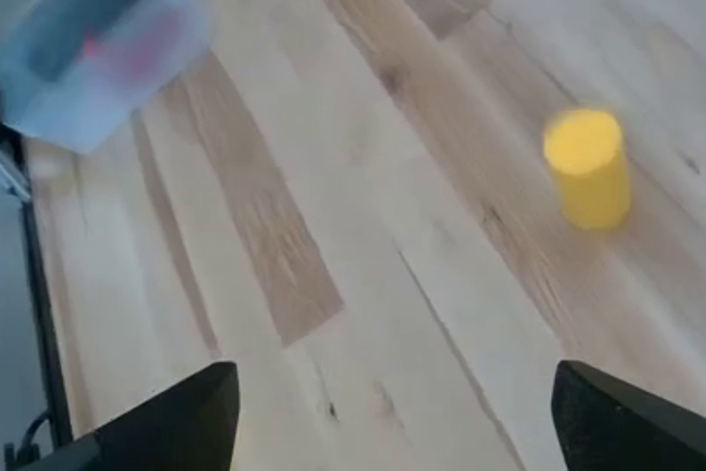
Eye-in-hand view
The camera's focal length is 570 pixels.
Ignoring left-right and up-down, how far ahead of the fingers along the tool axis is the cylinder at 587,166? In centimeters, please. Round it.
13 cm

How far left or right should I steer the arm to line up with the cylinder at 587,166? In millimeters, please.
85 mm to the right

